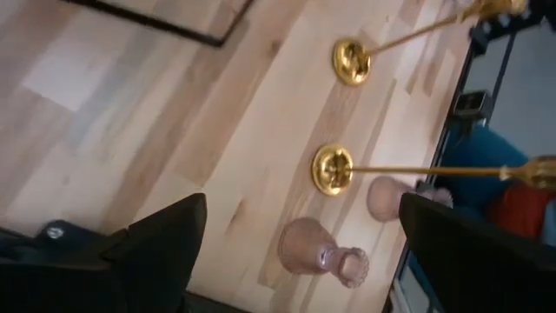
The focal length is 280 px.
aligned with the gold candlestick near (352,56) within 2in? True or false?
False
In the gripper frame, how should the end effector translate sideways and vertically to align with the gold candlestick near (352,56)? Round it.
9cm right; 6cm up
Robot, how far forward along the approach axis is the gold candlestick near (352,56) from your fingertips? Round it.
Roughly 32cm
